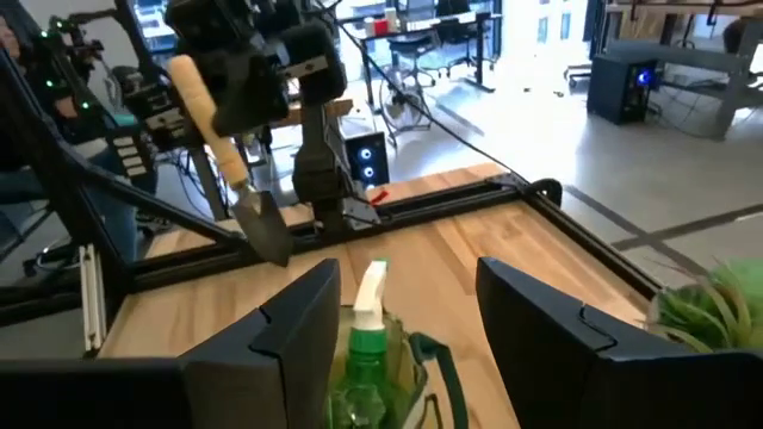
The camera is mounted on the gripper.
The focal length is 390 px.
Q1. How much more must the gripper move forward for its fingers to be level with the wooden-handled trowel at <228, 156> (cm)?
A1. 17.8 centimeters

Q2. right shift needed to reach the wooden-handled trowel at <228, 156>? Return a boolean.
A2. False

